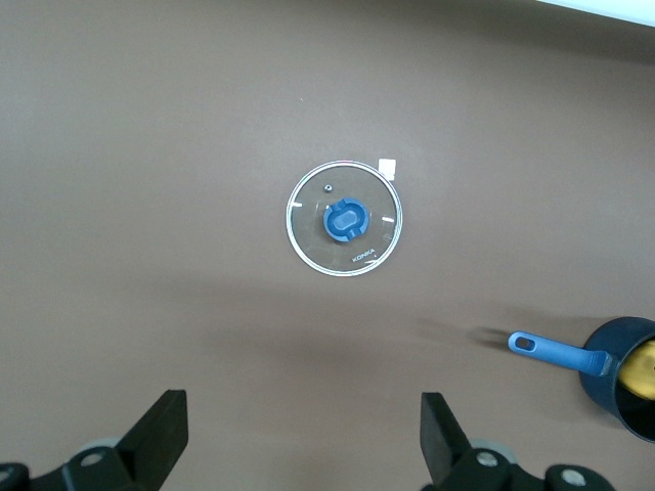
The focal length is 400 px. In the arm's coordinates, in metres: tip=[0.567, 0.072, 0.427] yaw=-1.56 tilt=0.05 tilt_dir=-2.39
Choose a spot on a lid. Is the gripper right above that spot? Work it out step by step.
Lid: at (345, 219)
Spot straight below the gripper: (315, 256)
Offset right in the picture ≈ 0.043 m
Offset up in the picture ≈ 0.057 m
Picture right, in the arm's axes = (cos(yaw), sin(yaw)) = (cos(-1.56), sin(-1.56)) = (0.011, -1.000)
Picture up, in the arm's axes = (-sin(yaw), cos(yaw)) = (1.000, 0.011)
Move = offset right · picture right + offset up · picture up = 0.043 · (0.011, -1.000) + 0.057 · (1.000, 0.011) = (0.057, -0.042) m
Goal = tip + move = (0.567, 0.072) + (0.057, -0.042) = (0.624, 0.030) m
Length of the move = √(0.057² + (-0.042)²) = 0.071 m
Lined up (within 0.02 m)? 0.071 ≥ 0.02, so no
